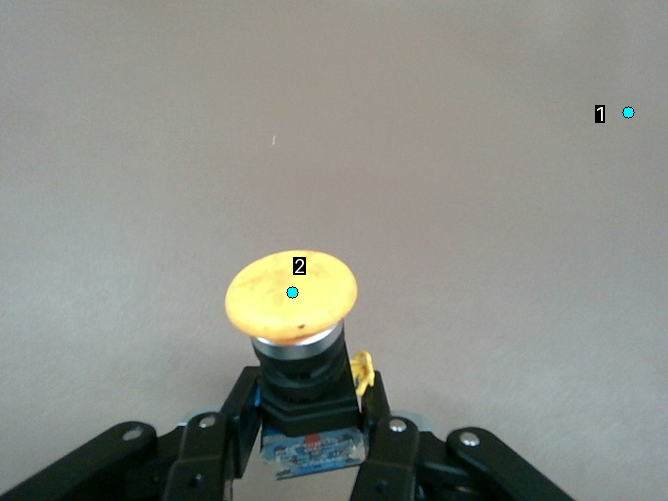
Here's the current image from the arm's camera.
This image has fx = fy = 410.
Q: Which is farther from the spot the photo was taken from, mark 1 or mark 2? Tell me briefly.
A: Mark 1, by depth.
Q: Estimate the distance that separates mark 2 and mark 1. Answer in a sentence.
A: I'd say 33.0 cm.
